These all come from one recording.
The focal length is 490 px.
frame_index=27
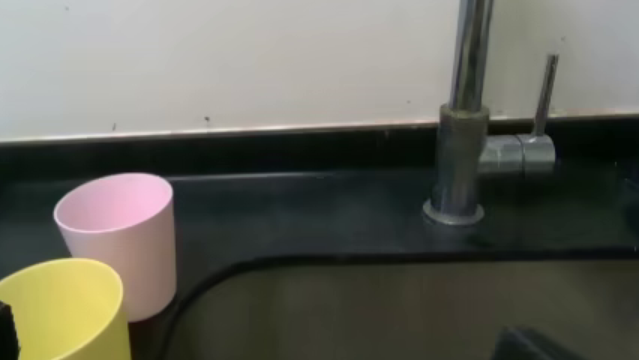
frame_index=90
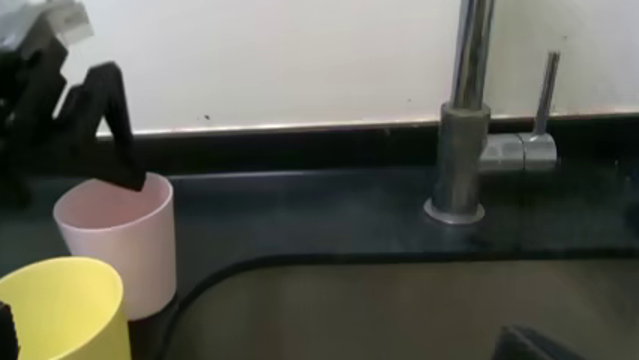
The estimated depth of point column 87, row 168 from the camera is 247 mm.
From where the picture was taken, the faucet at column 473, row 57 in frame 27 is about 389 mm away.
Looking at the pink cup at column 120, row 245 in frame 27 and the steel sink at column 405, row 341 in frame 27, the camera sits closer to the pink cup.
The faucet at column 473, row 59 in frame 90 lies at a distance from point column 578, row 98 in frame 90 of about 198 mm.
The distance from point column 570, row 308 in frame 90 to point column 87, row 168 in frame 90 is 354 mm.
